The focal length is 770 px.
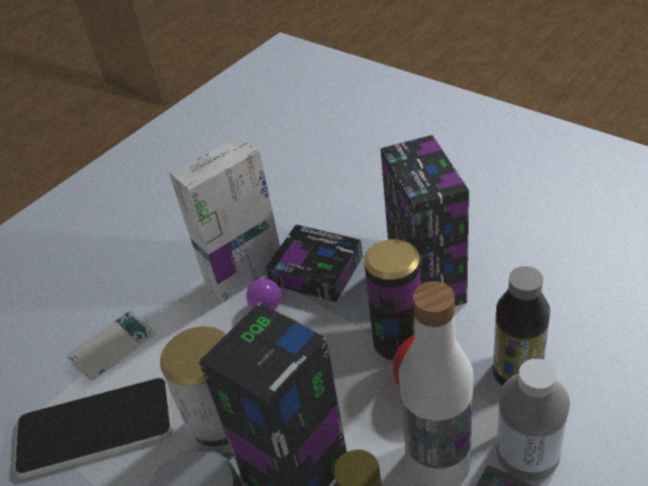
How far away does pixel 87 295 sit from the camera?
3.056 feet

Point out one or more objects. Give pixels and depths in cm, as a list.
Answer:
- phone [92,427]: 78.2 cm
- box [428,210]: 74.2 cm
- bottle [532,421]: 63.4 cm

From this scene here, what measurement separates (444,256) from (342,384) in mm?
169

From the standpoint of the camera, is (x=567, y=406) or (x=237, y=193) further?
(x=237, y=193)

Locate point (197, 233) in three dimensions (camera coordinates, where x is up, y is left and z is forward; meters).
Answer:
(0.010, 0.135, 0.831)

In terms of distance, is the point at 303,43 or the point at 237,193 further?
the point at 303,43

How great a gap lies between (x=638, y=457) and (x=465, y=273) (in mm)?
245

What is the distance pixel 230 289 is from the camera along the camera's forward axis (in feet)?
2.927

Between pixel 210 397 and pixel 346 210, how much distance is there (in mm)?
376

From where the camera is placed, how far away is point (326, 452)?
68.0 cm

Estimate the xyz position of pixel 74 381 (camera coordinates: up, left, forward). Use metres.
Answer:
(-0.149, 0.269, 0.839)

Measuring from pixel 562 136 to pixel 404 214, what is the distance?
38.4 cm

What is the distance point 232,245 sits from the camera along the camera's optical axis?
859 millimetres

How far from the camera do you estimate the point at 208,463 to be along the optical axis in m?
0.706

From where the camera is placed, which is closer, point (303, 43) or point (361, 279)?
point (361, 279)

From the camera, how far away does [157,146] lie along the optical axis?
3.733ft

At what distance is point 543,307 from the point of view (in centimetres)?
69.5

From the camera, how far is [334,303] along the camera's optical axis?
0.875 metres
